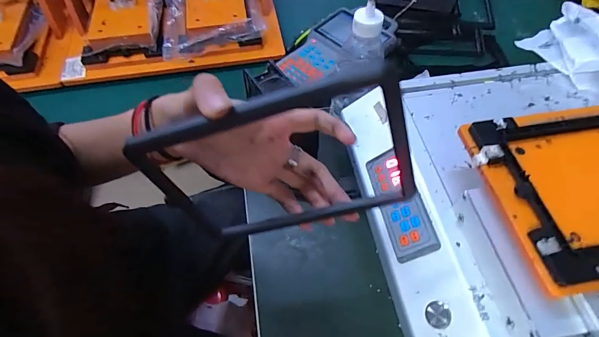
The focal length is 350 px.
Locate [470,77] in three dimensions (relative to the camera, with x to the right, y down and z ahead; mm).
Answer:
(209, -112, 426)

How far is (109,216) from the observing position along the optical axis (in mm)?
522

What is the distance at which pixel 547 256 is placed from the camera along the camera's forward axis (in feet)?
0.798

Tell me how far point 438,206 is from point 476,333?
0.361ft

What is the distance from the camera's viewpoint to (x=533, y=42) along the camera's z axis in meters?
0.479

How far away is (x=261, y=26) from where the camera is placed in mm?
607

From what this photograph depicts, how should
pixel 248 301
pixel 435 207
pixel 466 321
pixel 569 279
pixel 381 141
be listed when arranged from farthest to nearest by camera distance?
pixel 248 301, pixel 381 141, pixel 435 207, pixel 466 321, pixel 569 279

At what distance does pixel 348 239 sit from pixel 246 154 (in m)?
0.225

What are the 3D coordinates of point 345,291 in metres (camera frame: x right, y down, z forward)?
(0.055, 0.147, 0.415)

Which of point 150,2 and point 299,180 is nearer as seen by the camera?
point 299,180

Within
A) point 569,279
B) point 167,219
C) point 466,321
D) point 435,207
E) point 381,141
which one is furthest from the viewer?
point 167,219

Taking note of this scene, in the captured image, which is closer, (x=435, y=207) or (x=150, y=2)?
(x=435, y=207)

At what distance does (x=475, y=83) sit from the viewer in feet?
1.370

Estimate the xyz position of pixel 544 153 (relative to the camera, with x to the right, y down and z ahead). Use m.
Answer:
(0.212, -0.013, 0.300)

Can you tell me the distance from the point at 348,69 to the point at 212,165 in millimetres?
369

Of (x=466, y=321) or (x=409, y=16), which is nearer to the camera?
(x=466, y=321)

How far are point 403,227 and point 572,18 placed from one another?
0.361 m

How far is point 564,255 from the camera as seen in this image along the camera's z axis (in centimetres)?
24.2

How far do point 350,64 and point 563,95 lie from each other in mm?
292

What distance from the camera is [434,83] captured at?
1.386 ft

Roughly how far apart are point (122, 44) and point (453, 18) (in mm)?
605

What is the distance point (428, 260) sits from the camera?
314 millimetres

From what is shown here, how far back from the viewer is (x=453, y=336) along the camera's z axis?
0.283 metres
